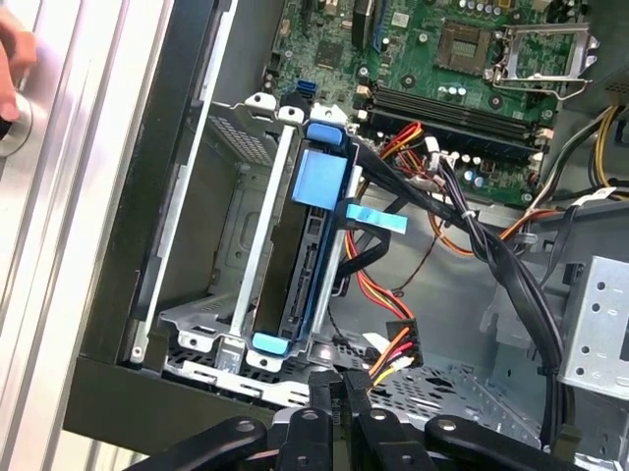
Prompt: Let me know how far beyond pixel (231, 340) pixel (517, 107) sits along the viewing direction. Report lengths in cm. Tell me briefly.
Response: Close to 13.1cm.

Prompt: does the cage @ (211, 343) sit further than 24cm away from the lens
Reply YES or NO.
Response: NO

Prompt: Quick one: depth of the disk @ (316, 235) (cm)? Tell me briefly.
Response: Approximately 19.4cm.

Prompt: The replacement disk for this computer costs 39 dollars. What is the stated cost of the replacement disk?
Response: 39 dollars

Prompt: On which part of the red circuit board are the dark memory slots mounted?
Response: The circuit board with the dark memory slots is green, not red.

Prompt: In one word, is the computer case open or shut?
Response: Open

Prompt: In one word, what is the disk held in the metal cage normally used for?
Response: Storage

